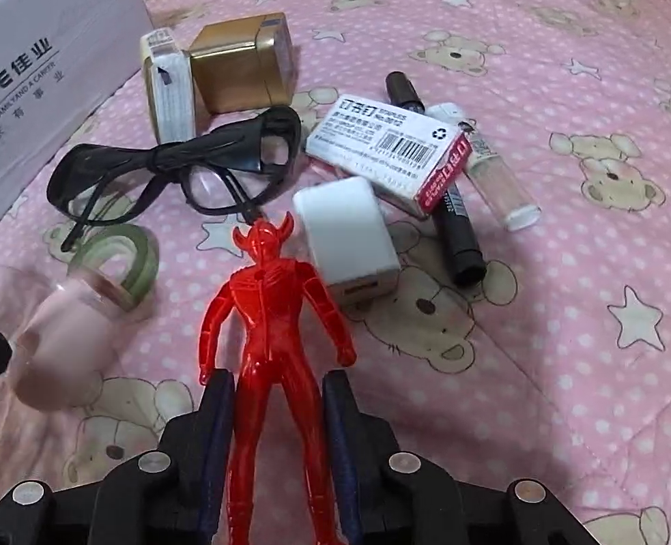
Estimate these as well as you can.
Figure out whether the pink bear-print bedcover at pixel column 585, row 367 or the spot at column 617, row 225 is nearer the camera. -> the pink bear-print bedcover at pixel column 585, row 367
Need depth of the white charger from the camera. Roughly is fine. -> 150 millimeters
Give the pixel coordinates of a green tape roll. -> column 118, row 258
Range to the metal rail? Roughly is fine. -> I don't see the metal rail anywhere in the frame.
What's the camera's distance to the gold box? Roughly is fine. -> 206 millimeters
